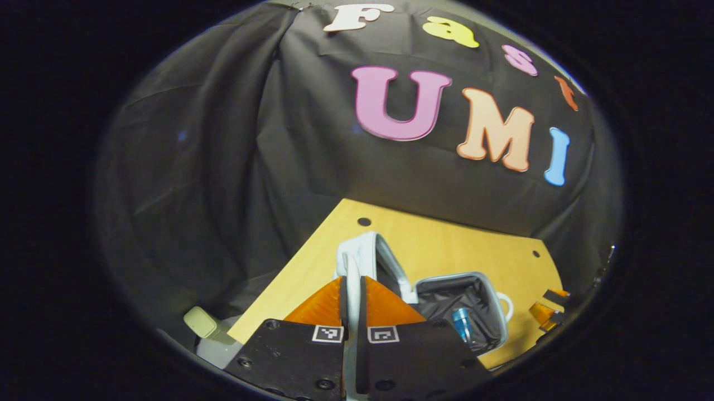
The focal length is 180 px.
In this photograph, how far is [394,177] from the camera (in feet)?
2.125

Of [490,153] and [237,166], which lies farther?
[237,166]

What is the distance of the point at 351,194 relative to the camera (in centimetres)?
76.1

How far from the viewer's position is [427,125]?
489 mm

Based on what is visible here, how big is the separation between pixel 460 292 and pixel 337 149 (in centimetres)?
67.7

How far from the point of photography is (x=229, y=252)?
0.655 m

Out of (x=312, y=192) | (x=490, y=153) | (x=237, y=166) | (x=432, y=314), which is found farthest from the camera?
(x=312, y=192)

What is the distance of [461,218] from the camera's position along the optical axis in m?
0.665

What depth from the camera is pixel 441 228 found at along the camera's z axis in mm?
663

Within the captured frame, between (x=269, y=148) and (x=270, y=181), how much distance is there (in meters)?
0.174

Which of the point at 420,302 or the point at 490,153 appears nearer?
the point at 420,302

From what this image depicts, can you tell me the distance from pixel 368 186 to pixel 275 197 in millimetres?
450

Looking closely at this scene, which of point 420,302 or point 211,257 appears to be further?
point 211,257

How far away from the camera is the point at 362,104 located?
0.509 metres

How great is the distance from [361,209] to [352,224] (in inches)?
4.72

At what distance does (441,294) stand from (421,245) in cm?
23.2

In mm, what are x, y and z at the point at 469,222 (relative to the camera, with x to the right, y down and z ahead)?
(492, 91, 667)

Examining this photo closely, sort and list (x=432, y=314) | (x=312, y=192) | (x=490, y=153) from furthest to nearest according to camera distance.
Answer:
(x=312, y=192), (x=490, y=153), (x=432, y=314)

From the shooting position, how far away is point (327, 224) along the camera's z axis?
651mm

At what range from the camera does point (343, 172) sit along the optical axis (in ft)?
2.305

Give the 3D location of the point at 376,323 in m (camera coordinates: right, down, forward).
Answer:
(0.011, 0.072, 0.074)

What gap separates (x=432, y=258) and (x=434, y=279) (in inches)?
6.45

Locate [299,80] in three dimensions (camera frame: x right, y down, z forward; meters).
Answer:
(-0.217, -0.528, 0.490)
